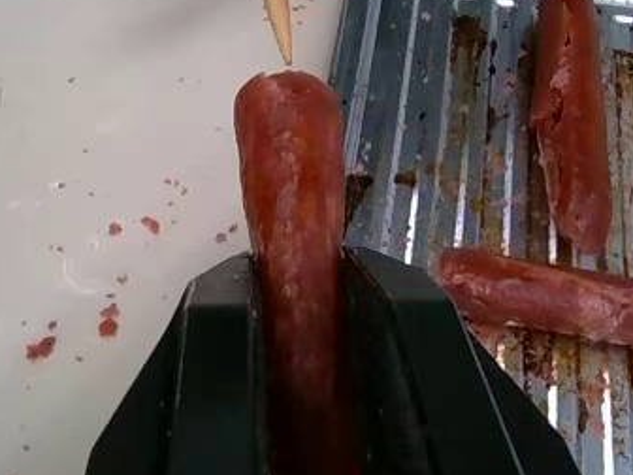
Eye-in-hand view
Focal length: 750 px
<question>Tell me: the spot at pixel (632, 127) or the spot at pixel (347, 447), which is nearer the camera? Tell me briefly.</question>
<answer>That's the spot at pixel (347, 447).</answer>
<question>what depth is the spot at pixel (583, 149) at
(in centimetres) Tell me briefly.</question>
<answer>About 20.3 centimetres from the camera.</answer>
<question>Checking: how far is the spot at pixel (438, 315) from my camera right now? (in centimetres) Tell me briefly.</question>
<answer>The camera is 7.7 centimetres from the spot at pixel (438, 315).</answer>
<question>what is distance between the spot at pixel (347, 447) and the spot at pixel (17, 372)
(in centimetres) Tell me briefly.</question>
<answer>Just about 12.0 centimetres.</answer>
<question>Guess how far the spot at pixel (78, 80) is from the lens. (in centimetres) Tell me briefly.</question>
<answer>Roughly 22.3 centimetres from the viewpoint.</answer>
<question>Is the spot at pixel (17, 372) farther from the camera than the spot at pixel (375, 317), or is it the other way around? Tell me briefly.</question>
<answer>The spot at pixel (17, 372), it's more distant.</answer>
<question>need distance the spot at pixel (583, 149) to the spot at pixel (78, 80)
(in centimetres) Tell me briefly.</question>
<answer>14.8 centimetres or so.</answer>
